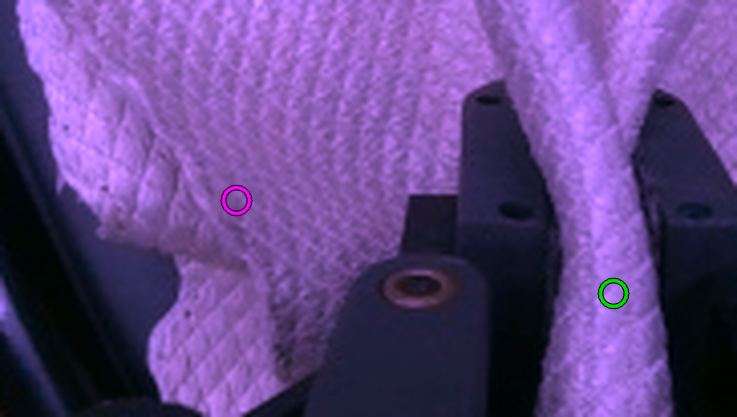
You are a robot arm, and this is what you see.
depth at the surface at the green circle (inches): 3.2
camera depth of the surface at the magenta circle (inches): 5.4
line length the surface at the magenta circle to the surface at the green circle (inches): 2.8
